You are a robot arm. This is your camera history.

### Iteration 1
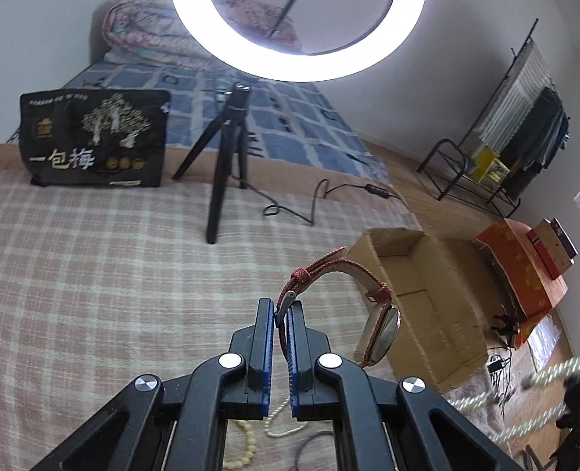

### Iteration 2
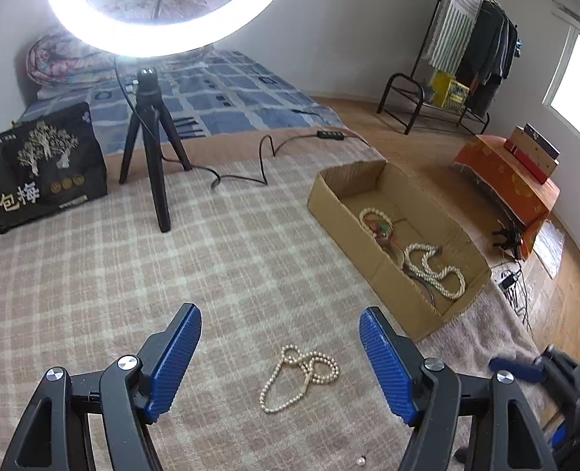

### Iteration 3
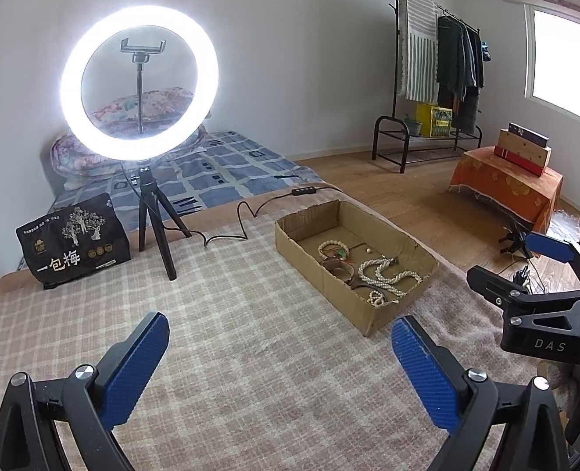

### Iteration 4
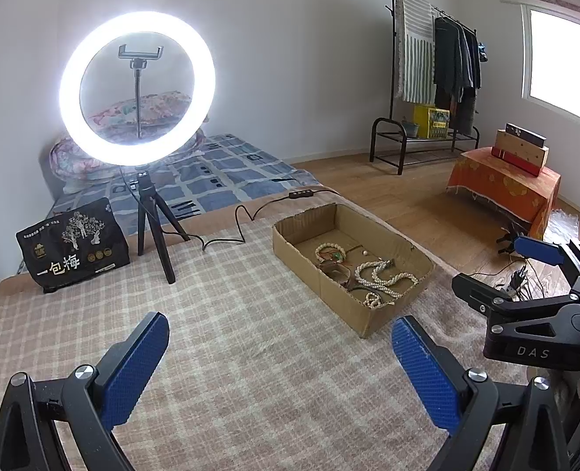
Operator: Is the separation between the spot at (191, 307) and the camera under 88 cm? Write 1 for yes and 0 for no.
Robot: 1
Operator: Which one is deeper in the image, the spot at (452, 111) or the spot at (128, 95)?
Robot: the spot at (452, 111)
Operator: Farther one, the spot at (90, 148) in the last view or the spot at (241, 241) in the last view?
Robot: the spot at (241, 241) in the last view
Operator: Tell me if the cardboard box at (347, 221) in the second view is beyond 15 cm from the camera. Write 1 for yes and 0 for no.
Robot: 1
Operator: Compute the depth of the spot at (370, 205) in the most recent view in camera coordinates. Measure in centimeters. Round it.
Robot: approx. 144 cm
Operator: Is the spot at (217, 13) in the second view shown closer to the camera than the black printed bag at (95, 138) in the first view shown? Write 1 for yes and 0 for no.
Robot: 1
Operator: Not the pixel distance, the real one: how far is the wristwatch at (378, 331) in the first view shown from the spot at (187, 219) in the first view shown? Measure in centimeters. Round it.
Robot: approx. 31 cm
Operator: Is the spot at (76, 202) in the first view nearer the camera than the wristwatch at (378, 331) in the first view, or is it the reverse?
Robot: the wristwatch at (378, 331) in the first view
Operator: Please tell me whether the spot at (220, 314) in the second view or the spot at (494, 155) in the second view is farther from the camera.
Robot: the spot at (494, 155) in the second view
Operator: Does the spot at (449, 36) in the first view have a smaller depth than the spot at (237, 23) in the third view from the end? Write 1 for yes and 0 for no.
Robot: 0
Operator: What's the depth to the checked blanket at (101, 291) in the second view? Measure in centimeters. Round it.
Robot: approx. 24 cm
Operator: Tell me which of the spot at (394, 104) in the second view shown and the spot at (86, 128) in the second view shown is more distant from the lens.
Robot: the spot at (394, 104) in the second view shown
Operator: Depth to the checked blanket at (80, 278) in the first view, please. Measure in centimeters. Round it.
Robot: approx. 23 cm
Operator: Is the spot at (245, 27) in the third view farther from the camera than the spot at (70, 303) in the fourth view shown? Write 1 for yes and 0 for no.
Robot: 1
